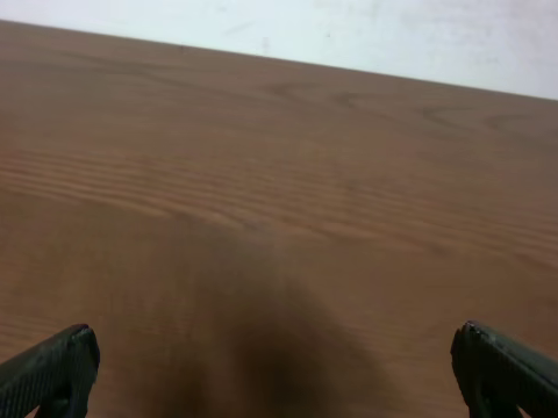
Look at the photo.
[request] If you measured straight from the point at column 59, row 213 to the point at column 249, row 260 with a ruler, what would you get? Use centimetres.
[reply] Roughly 16.2cm in a straight line.
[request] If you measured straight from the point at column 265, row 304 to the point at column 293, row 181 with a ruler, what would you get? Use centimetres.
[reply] Roughly 14.0cm in a straight line.
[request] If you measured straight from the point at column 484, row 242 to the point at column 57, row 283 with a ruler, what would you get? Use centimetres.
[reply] Roughly 34.8cm in a straight line.
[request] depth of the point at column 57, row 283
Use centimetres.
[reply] I'd say 26.1cm.
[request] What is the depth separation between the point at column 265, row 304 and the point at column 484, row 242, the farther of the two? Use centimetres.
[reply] It's 7.0cm farther away.
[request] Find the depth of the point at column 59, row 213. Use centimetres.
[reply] Its depth is about 30.7cm.
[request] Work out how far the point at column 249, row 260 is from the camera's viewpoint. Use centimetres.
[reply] About 29.4cm.
